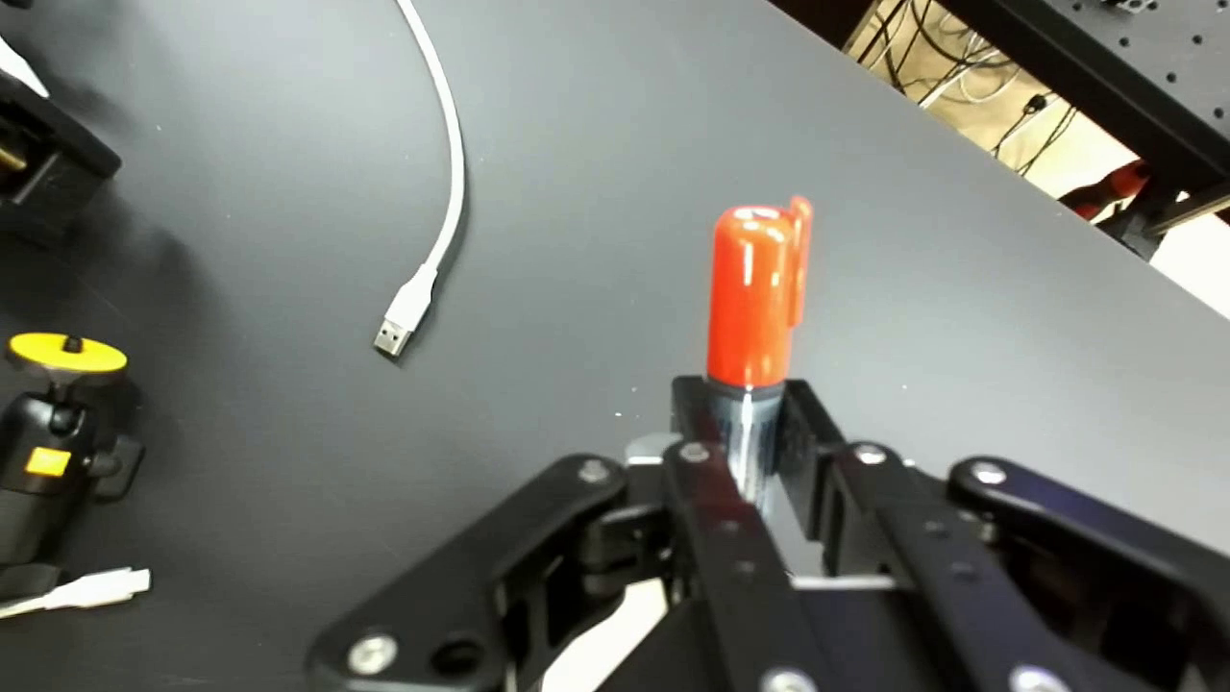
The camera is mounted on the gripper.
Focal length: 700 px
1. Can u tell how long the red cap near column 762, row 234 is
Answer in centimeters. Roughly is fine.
about 4 centimeters
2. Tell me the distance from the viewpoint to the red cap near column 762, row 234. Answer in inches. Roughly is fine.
about 6 inches
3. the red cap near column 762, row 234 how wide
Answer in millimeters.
about 20 millimeters
